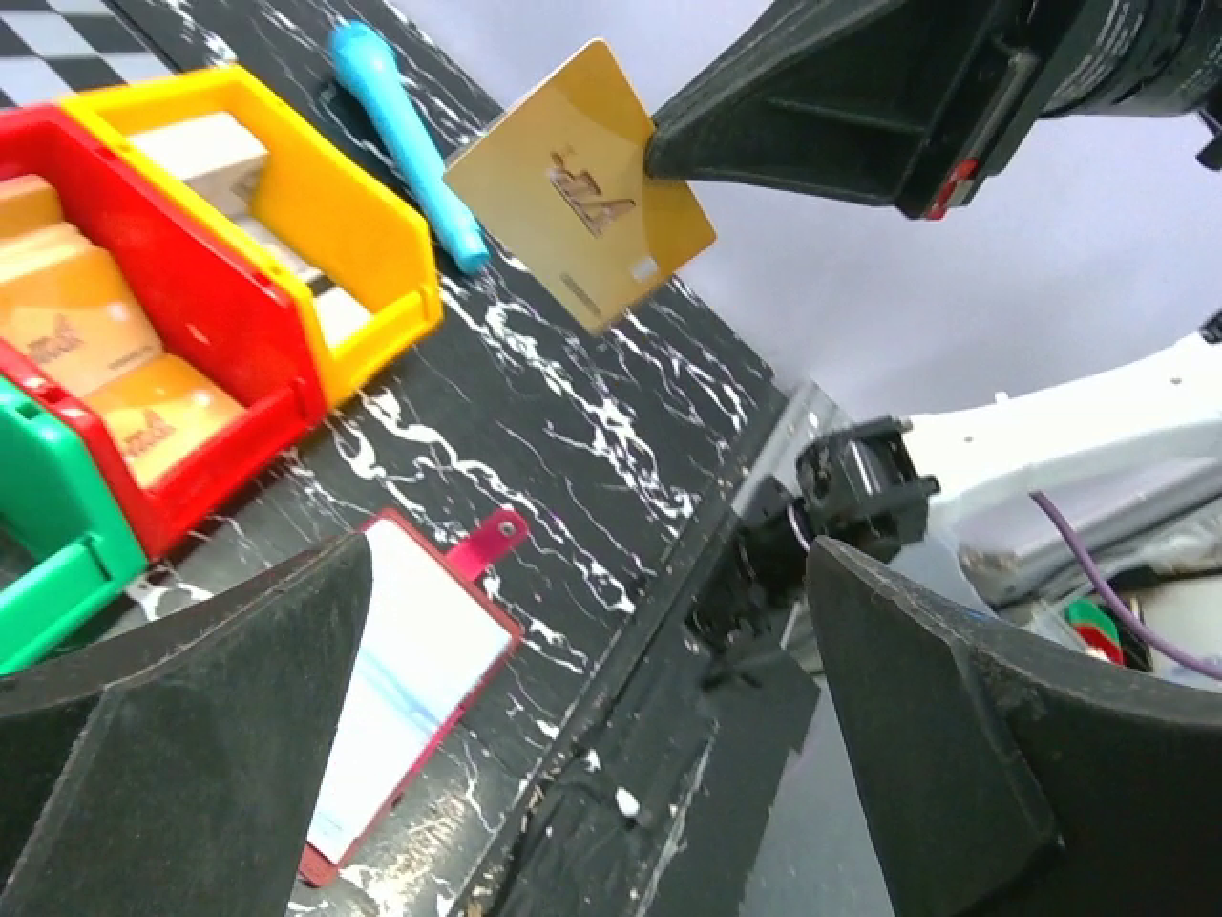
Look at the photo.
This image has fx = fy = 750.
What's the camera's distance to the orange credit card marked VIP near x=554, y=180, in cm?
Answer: About 20.4 centimetres
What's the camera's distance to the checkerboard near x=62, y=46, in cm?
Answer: About 43.9 centimetres
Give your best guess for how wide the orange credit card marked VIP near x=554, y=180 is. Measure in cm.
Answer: About 4.7 centimetres
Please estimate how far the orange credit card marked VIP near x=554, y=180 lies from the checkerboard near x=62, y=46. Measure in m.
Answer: About 0.422 metres
